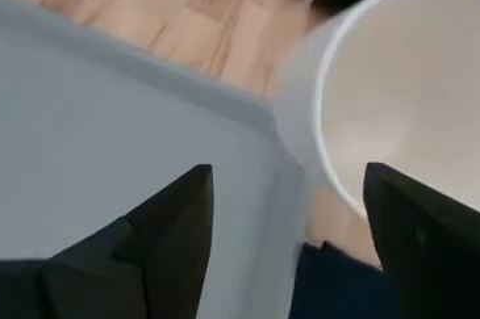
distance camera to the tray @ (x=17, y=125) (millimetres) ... 315
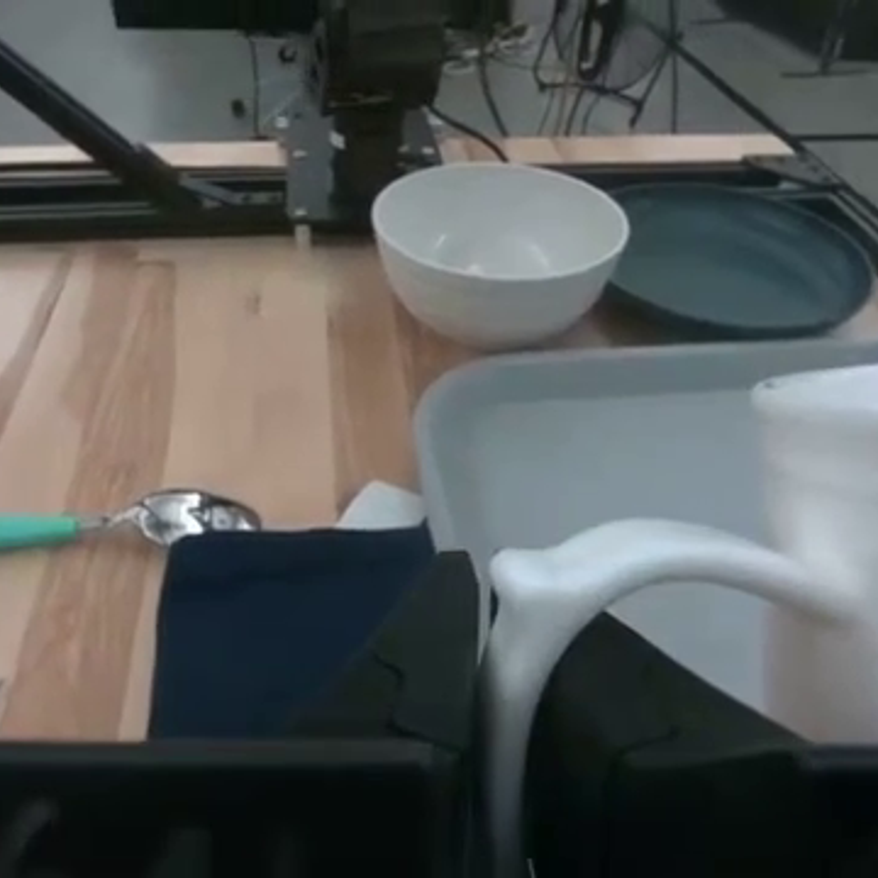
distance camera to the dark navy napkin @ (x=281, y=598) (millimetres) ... 333
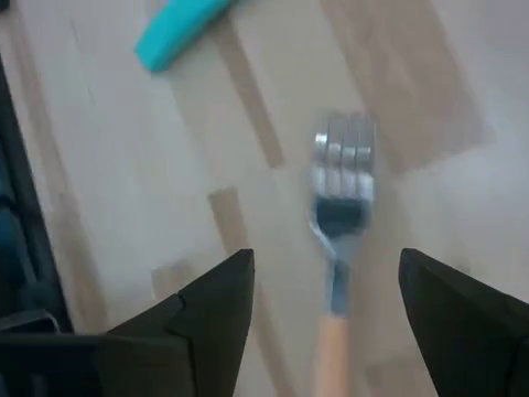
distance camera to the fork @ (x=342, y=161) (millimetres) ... 170
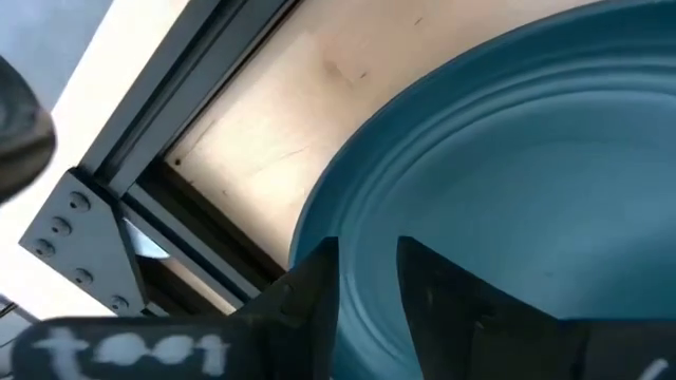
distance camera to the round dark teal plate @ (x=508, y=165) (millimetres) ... 116
